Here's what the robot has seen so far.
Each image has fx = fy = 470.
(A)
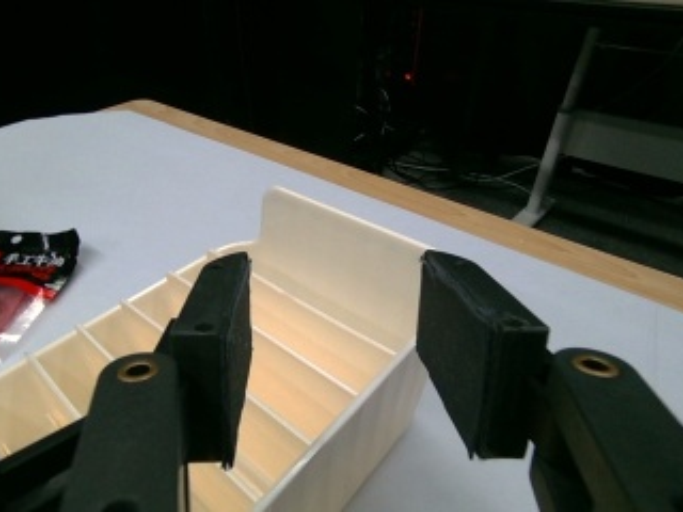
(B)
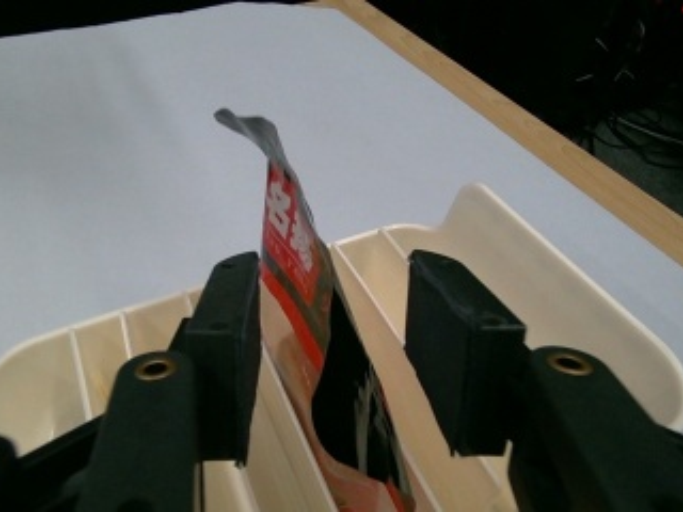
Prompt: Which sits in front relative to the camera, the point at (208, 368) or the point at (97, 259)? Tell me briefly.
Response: Closer: the point at (208, 368)

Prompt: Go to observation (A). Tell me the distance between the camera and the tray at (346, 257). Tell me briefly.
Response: 23.8 centimeters, roughly.

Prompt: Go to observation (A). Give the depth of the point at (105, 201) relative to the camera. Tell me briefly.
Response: 41.0 centimeters from the camera.

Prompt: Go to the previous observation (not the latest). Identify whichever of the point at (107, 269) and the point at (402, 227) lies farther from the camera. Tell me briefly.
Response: The point at (402, 227) is farther.

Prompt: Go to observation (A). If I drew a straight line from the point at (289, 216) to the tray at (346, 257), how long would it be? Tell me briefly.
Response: approx 4.1 centimeters

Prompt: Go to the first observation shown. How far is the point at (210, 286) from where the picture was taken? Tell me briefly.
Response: 8.7 centimeters, roughly.

